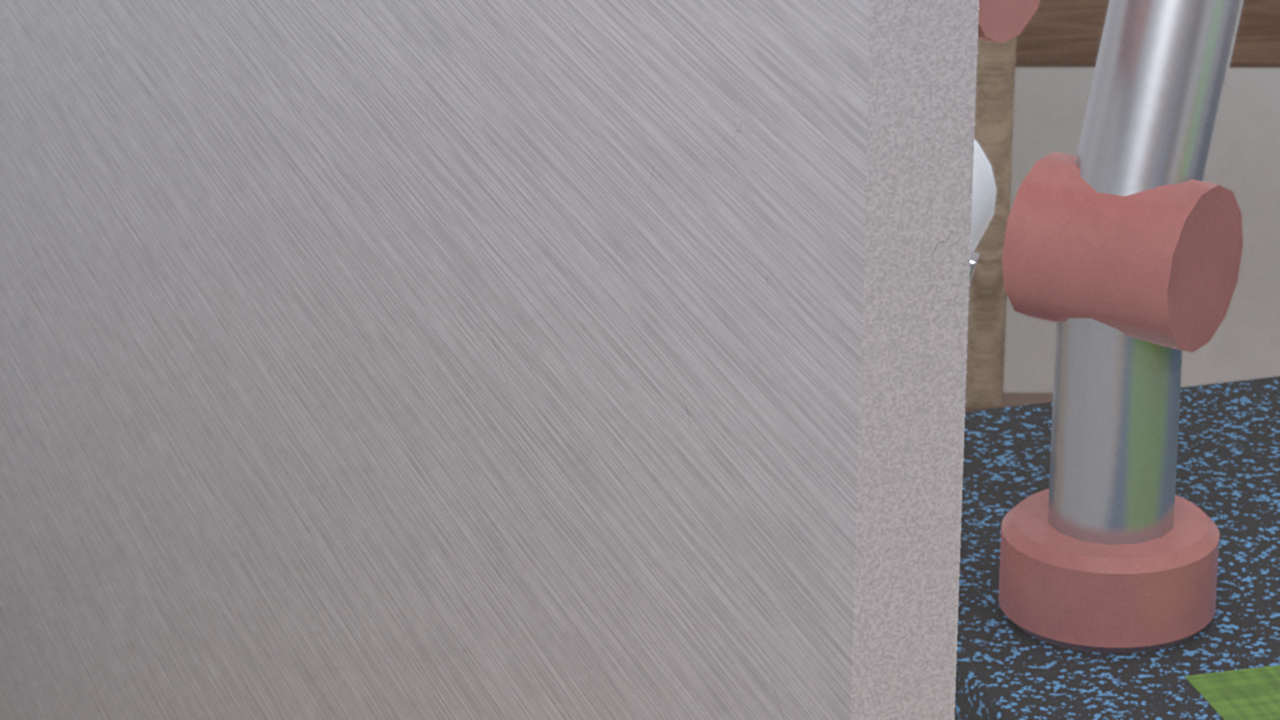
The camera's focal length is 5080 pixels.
Prompt: Does the spot at [54, 549] or the spot at [1183, 376] sit farther from the camera?
Response: the spot at [1183, 376]

Prompt: Estimate how far from the lens the spot at [1129, 398] is.
Response: roughly 1.69 m

Prompt: Taking 2 m as the threshold, is the spot at [1200, 218] beyond it from the camera? Answer yes or no.
Response: no

